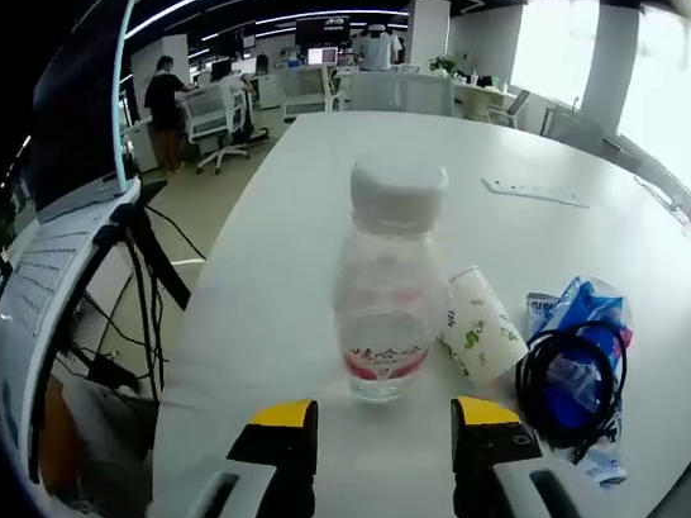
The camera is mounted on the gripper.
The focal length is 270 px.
Operator: Test: the paper cup width greater than 30 mm?
Robot: Yes.
Operator: Need the closer of the table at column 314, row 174 and the bottle to the camera.
Robot: The bottle.
